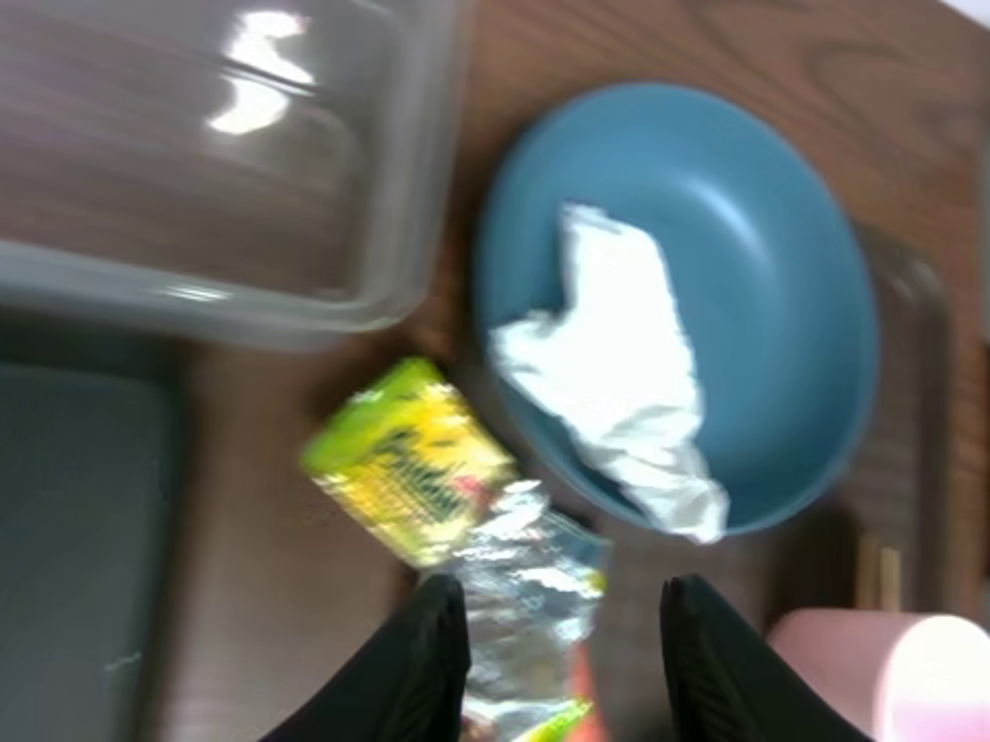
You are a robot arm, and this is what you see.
How far do I shift left or right to line up with the large dark blue bowl seen at (648, 151)? A rough figure will do. Tell me briefly.
Answer: About 4 cm right.
you need to point at the large dark blue bowl seen at (648, 151) - up or down in your camera picture? Tell me briefly.
Answer: Move the hand up.
How far in front of the end effector tip, along its axis, is the large dark blue bowl seen at (648, 151)? A rough figure will do. Tell me briefly.
Answer: I'd say 27 cm.
